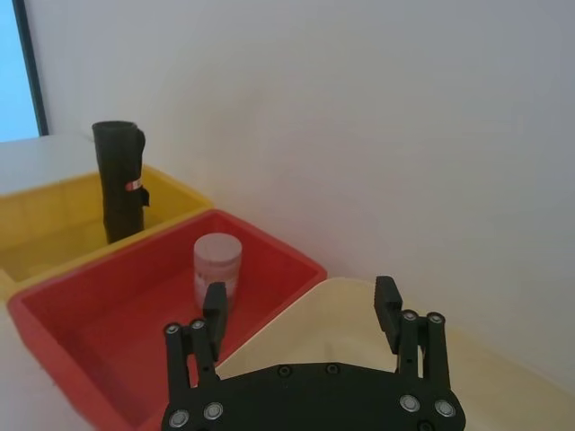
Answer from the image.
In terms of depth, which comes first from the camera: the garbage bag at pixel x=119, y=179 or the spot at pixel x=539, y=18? The spot at pixel x=539, y=18.
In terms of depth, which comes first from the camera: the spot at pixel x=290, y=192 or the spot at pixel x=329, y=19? The spot at pixel x=329, y=19.
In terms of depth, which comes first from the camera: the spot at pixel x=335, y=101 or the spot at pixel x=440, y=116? The spot at pixel x=440, y=116.
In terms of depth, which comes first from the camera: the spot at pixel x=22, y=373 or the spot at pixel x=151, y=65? The spot at pixel x=22, y=373.
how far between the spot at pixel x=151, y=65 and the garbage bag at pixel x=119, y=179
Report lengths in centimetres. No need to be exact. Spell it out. Twenty-three centimetres.
